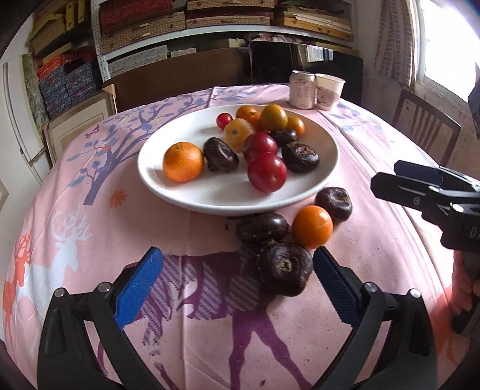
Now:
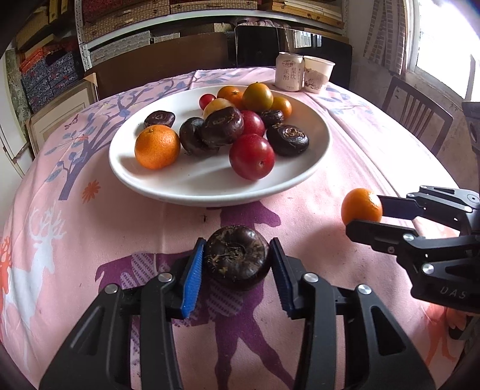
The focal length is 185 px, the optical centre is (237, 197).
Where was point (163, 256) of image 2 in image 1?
[188, 258]
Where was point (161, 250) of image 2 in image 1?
[186, 253]
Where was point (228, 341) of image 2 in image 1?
[243, 333]
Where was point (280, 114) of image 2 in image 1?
[293, 133]
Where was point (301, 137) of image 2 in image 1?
[312, 155]
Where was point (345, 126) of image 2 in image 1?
[354, 143]
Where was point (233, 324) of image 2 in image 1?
[248, 318]
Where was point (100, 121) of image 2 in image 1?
[122, 133]
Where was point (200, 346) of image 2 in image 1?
[217, 338]
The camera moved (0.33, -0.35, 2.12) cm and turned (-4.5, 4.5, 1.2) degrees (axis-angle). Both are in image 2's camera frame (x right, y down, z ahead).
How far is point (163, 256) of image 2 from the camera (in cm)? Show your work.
In image 1: (188, 258)
Lens distortion: too large to triangulate
Estimated depth ≈ 12.8 cm
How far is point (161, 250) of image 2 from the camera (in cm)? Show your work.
In image 1: (186, 253)
Lens distortion: too large to triangulate
Estimated depth ≈ 13.1 cm
